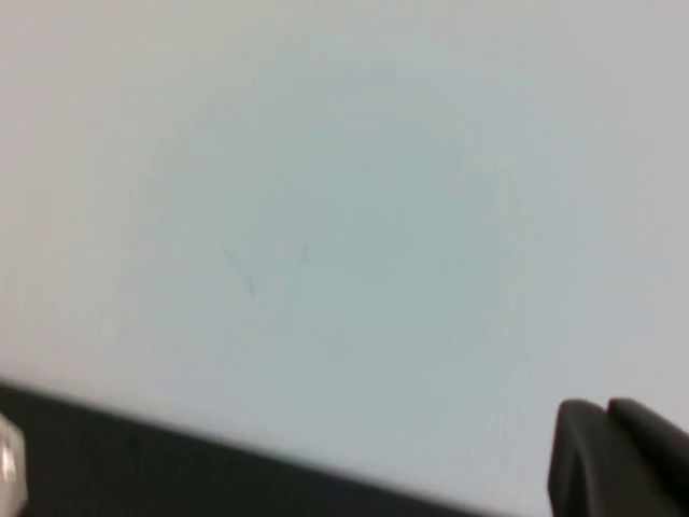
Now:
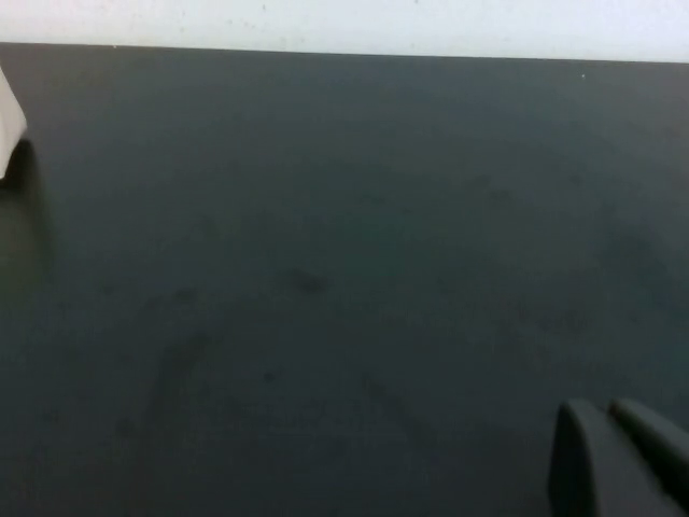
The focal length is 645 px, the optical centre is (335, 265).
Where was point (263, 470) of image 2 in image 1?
out of view
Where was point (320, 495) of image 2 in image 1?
out of view
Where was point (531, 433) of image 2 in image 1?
out of view
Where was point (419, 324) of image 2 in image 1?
out of view
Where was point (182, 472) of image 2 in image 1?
out of view
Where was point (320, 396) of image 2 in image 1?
out of view
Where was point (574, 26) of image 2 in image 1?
[436, 486]
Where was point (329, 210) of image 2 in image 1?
out of view
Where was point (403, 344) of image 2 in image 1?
out of view
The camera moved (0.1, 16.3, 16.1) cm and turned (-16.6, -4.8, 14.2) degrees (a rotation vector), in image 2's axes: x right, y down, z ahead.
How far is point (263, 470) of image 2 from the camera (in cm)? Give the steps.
Same point in image 1: out of view, so can't triangulate
Estimated depth ≈ 21.5 cm
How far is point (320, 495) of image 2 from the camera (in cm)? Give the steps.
Same point in image 1: out of view, so can't triangulate
Estimated depth ≈ 20.8 cm
